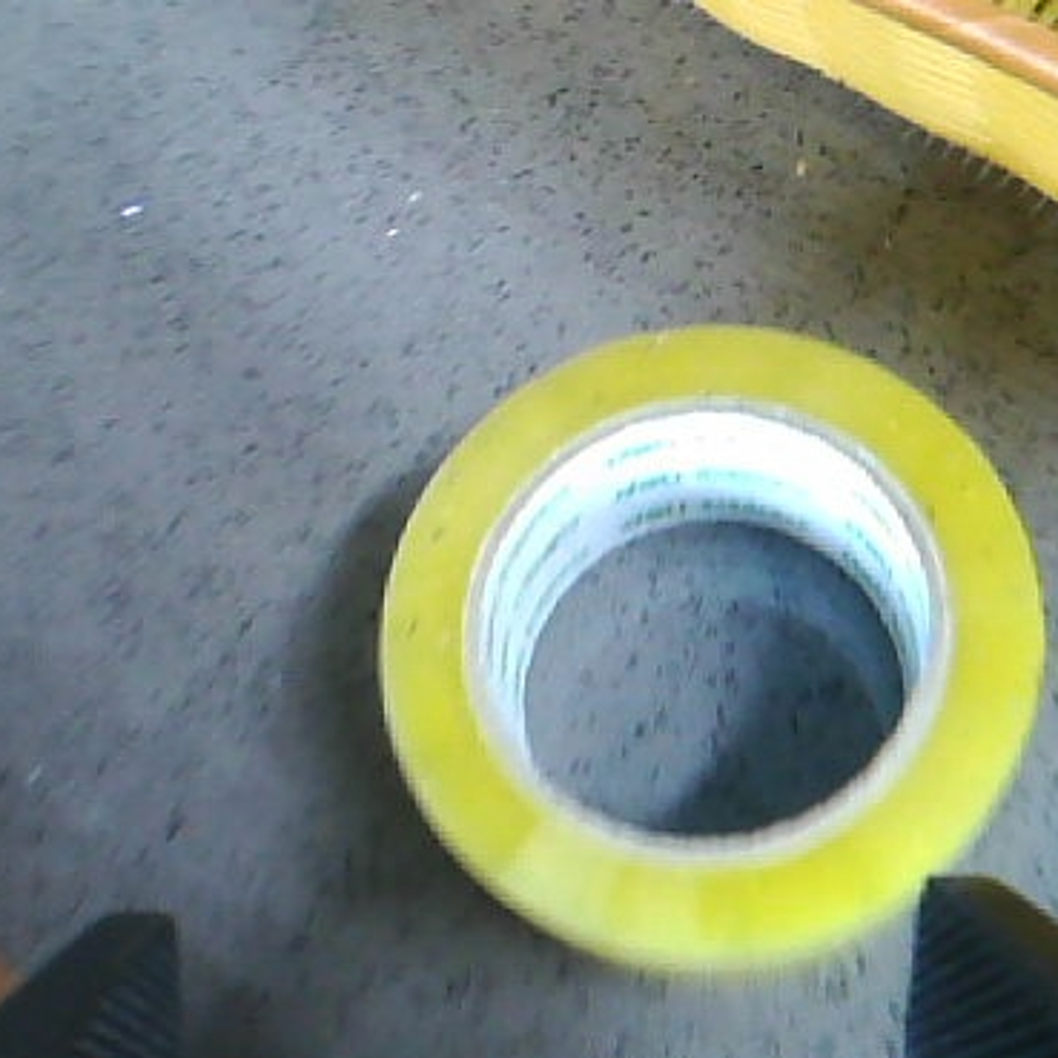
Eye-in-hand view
the tape span across (inches): 4
